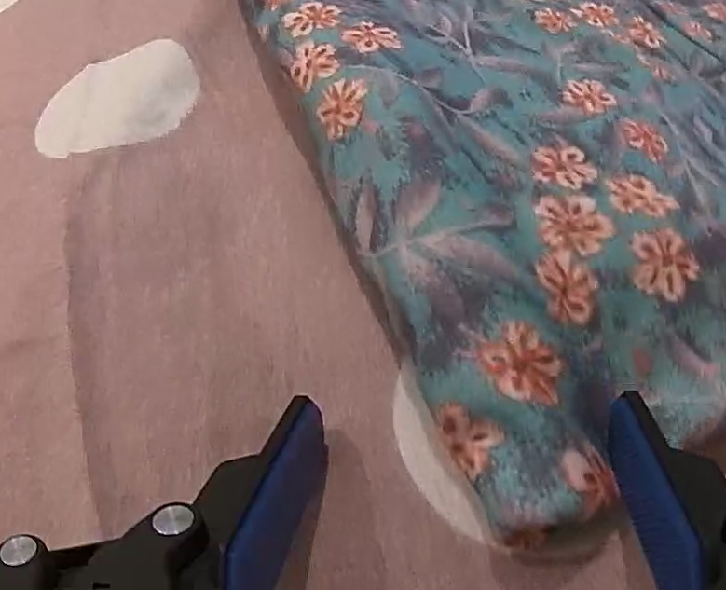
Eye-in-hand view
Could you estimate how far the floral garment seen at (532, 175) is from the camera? Somewhere near 14.3 cm.
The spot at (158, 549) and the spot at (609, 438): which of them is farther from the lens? I'd go with the spot at (609, 438).
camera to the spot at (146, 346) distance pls Depth: 12.9 cm.
